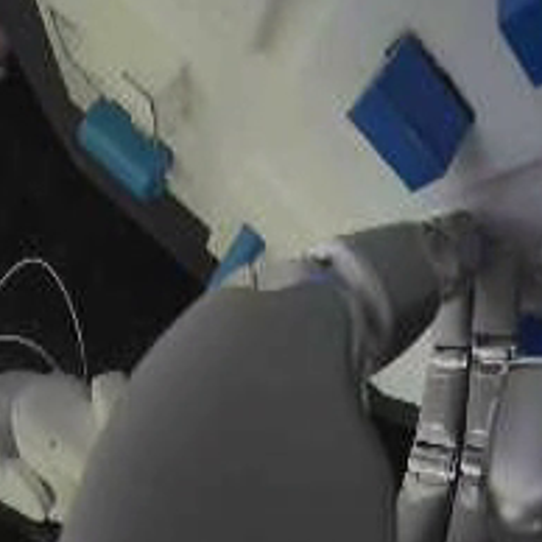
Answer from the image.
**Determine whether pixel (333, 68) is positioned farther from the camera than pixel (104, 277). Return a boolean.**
false

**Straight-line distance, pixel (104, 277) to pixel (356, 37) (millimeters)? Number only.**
668

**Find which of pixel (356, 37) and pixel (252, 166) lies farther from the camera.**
pixel (252, 166)

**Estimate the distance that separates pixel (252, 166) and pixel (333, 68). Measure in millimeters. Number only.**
88

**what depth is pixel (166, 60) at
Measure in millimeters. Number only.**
161

